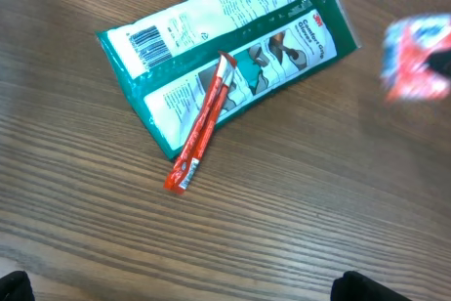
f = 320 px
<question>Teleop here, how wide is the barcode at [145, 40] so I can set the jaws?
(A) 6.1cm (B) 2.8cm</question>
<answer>B</answer>
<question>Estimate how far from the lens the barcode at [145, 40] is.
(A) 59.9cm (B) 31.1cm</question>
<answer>B</answer>
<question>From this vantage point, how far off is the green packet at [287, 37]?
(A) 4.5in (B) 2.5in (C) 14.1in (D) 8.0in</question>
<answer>C</answer>
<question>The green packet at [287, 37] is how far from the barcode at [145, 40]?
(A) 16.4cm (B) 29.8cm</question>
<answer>A</answer>
